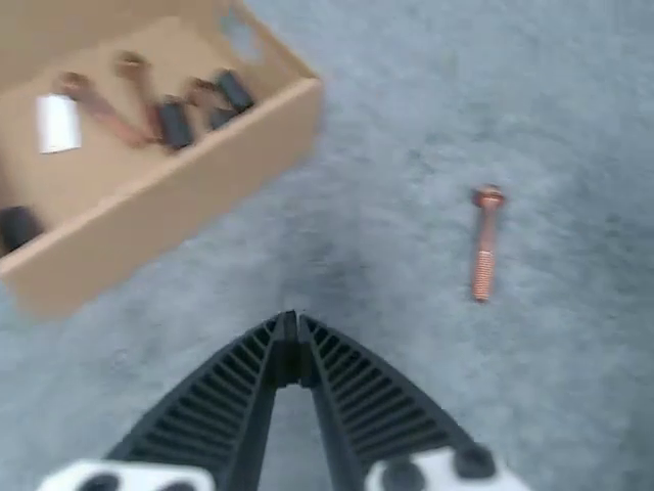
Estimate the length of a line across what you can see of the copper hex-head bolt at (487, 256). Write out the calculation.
Actual size ≈ 7.3 cm
Opposite edges: (487, 299), (489, 184)
Size in the image = √((489 - 487)² + (299 - 184)²) = 115 px
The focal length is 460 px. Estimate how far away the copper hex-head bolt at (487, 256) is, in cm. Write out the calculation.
Distance from the camera = focal length · actual size / size in the image = 460 · 7.3 / 115 = 29.2 cm
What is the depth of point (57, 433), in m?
0.238
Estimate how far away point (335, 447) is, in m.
0.087
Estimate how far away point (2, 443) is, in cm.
23.4
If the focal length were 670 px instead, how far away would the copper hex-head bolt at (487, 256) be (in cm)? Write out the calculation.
Distance from the camera = focal length · actual size / size in the image = 670 · 7.3 / 115 = 42.5 cm
